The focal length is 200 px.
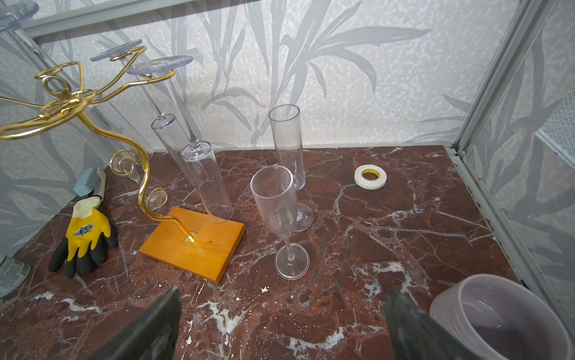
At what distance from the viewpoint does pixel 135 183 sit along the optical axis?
0.656m

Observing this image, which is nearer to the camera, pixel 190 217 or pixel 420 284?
pixel 420 284

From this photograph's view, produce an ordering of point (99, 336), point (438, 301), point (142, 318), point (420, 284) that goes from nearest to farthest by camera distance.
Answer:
point (142, 318) < point (438, 301) < point (420, 284) < point (99, 336)

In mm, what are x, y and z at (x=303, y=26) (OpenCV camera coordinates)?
(52, -330, 462)

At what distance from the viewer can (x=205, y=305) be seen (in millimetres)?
370

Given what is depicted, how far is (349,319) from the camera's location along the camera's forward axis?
321mm

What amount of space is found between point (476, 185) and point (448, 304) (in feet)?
1.077

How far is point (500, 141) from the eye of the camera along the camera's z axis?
0.451m

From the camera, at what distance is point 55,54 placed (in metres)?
0.611

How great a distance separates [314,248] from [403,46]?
46.1cm

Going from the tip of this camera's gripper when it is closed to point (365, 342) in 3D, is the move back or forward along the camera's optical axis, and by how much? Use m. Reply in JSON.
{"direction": "forward", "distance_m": 0.204}

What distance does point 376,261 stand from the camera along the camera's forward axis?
373 millimetres

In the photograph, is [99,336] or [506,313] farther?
[99,336]

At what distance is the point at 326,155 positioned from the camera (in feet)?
1.940

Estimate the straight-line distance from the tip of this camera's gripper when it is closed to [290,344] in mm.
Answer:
286

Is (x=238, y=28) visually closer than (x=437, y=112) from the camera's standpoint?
Yes

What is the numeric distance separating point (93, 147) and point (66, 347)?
25.77 inches

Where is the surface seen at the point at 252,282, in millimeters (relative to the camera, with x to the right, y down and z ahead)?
(-53, 180, 384)

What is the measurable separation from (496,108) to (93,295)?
3.167 feet

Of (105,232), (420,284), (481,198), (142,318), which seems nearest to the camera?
(142,318)

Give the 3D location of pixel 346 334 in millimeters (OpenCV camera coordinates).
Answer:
(100, 219, 309)

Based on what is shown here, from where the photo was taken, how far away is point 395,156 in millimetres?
542

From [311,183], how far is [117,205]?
1.877 feet

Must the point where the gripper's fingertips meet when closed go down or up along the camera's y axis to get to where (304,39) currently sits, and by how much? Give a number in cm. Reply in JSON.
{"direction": "up", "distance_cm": 36.4}

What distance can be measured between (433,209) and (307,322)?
1.087 feet

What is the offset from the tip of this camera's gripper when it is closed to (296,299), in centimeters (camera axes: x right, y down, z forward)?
(2.6, 14.3, 25.8)

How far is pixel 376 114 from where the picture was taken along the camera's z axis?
56.5 centimetres
